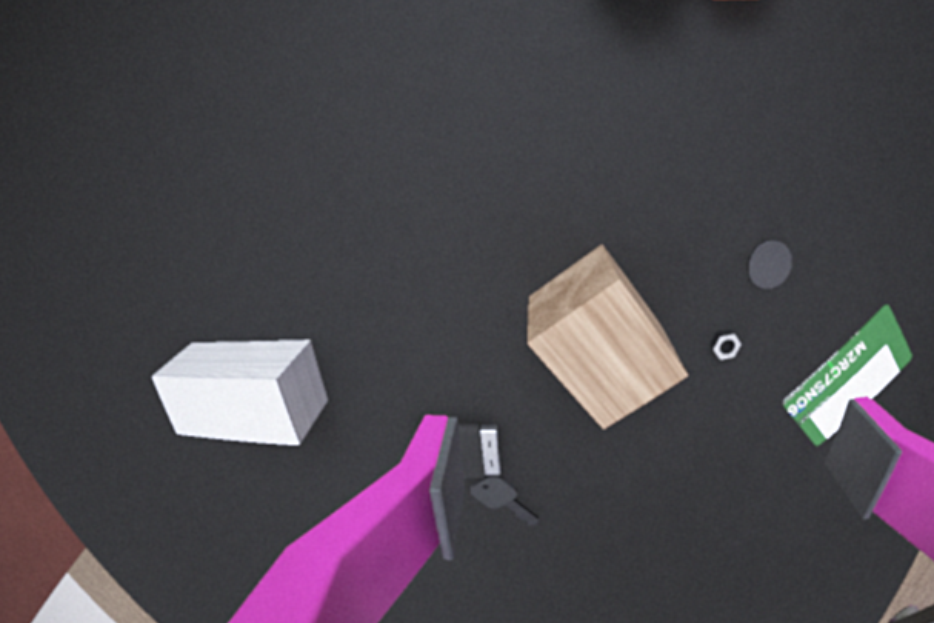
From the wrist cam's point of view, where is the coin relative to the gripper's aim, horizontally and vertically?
82 mm right; 13 mm up.
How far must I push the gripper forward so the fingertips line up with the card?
Approximately 115 mm.
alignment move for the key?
52 mm left; 131 mm down.
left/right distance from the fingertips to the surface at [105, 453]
403 mm left.
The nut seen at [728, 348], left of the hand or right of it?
Right.
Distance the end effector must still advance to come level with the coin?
Approximately 114 mm.
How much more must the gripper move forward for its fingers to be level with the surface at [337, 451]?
Approximately 118 mm.
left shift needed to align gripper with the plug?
Yes.
